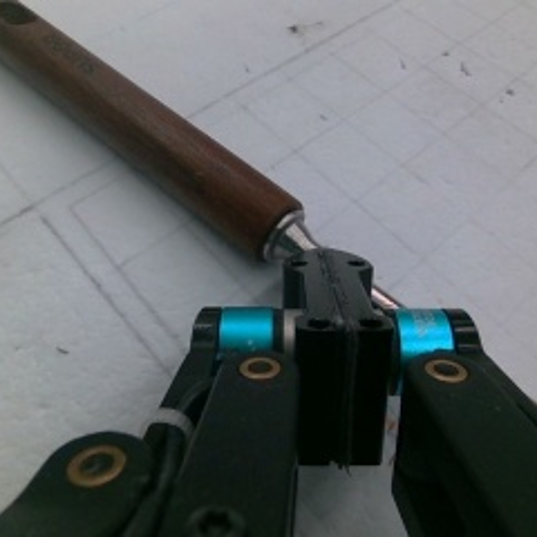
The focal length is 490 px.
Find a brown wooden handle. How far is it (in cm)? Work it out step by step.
Position in the image: (126, 124)
Opposite edges: (106, 145), (144, 92)
Apparent size = sqrt((144 - 106)^2 + (145 - 92)^2) = 65 px
Actual size ≈ 1.7 cm
Distance from the camera = focal length * actual size / apparent size = 490 * 1.7 / 65 = 12.8 cm
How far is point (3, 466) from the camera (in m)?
0.094
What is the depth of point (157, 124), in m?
0.123
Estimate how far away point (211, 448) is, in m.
0.054
